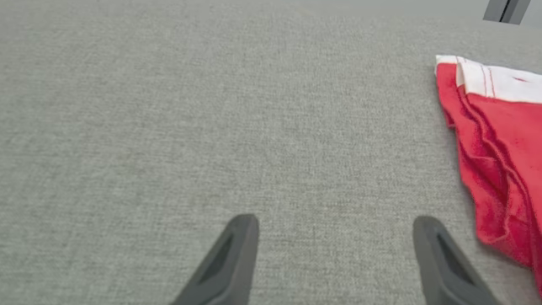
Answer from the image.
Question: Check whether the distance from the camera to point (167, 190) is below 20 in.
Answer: yes

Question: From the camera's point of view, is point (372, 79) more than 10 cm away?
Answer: yes

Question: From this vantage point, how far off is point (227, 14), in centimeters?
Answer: 30.6 cm

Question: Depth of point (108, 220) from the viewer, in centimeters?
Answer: 15.9 cm

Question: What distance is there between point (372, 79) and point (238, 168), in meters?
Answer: 0.102 m

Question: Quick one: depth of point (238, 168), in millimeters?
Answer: 178 mm

